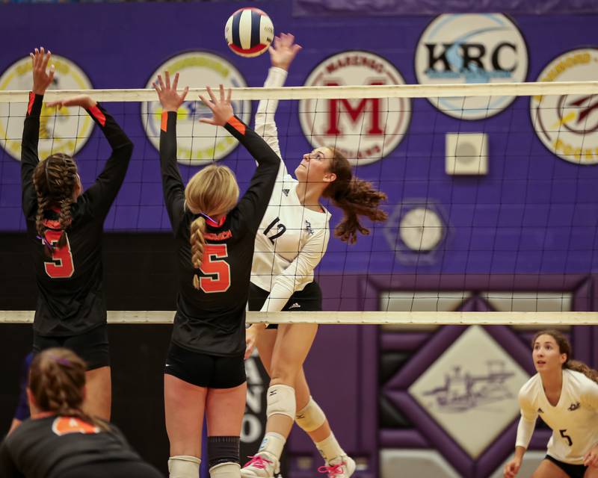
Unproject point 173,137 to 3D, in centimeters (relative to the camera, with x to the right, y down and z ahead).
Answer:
(-60, -49, 905)

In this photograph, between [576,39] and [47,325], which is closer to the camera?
[47,325]

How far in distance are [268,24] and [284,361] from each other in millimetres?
2342

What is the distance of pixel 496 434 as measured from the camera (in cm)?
1572

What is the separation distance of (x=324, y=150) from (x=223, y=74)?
5.46 meters

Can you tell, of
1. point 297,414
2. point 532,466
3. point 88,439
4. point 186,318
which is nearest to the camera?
point 88,439

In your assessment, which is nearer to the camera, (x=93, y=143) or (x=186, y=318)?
(x=186, y=318)

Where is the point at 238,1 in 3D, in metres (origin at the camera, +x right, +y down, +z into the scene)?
(-0.52, -2.04, 16.06)

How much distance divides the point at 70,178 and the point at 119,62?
7293 millimetres

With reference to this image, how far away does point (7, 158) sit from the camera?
16516mm

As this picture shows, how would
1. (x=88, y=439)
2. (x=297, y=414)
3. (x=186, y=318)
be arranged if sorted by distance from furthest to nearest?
(x=297, y=414), (x=186, y=318), (x=88, y=439)

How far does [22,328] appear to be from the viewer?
52.7ft

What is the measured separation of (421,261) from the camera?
51.9 ft

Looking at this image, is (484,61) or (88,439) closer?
(88,439)

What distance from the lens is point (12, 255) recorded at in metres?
15.8

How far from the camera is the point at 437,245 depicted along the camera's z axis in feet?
52.0

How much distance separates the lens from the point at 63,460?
591 cm

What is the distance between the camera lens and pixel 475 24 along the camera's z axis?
1571 centimetres

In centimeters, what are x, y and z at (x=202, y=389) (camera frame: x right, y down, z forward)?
(-44, 69, 856)

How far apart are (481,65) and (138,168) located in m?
3.10

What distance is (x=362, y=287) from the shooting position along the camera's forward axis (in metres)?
15.6

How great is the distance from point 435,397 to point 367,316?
526cm

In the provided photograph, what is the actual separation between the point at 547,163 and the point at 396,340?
1.97 meters
